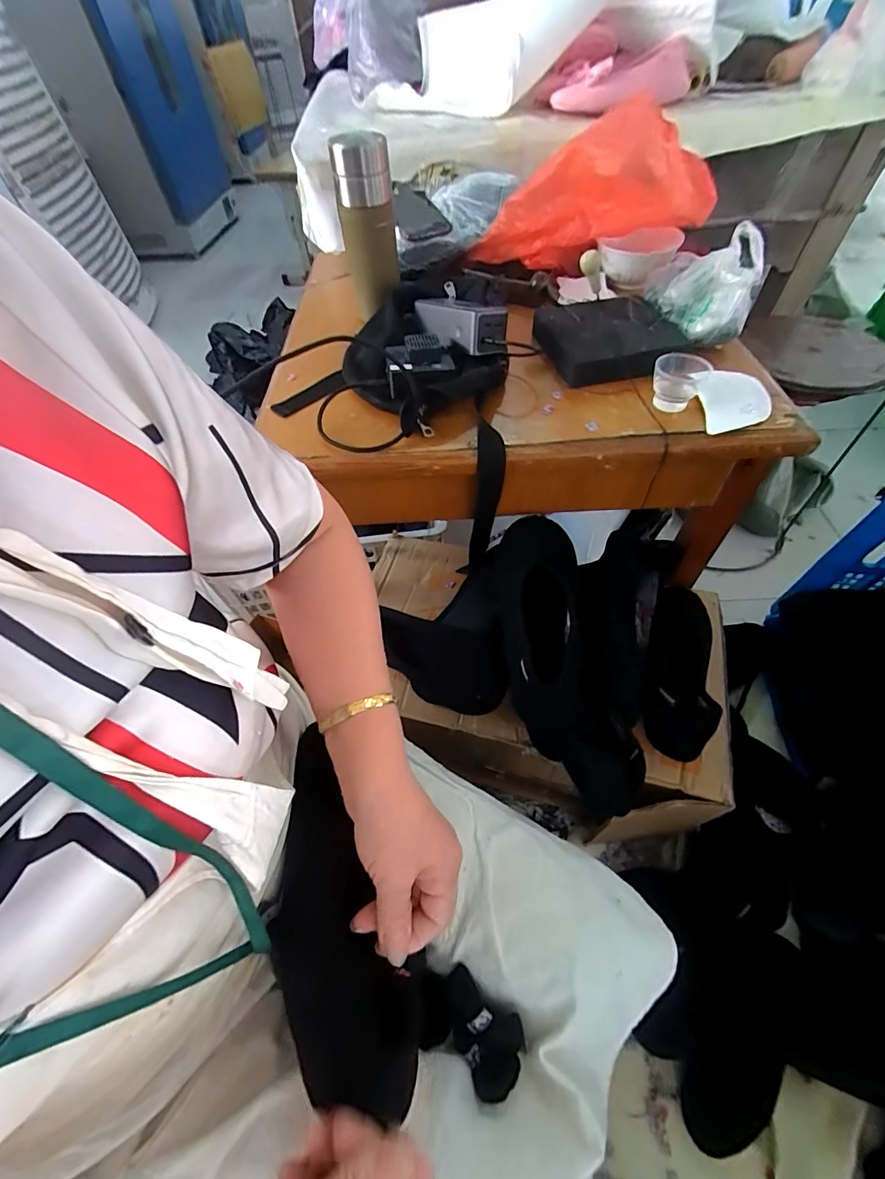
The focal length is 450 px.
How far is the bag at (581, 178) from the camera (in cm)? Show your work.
Edge pixels: (473, 260), (663, 112)
True span ≈ 32.2 cm
Span in pixels = √((663 − 473)² + (260 − 112)²) = 241 px
Distance = focal length × true span / span in pixels = 450 × 32.2 / 241 = 60.1 cm
